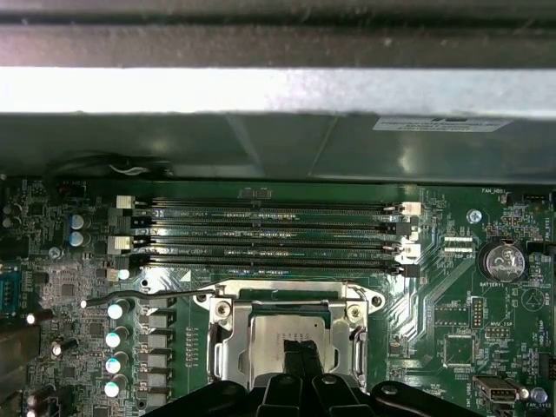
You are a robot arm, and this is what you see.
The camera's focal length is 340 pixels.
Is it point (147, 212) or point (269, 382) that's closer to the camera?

point (269, 382)

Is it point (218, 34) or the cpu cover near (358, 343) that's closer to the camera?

point (218, 34)

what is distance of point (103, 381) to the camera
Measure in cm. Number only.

18.6

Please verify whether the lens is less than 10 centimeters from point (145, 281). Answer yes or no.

no

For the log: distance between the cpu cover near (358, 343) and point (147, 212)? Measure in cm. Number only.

13.2

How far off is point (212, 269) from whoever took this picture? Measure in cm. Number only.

18.6

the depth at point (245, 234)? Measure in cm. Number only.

18.6

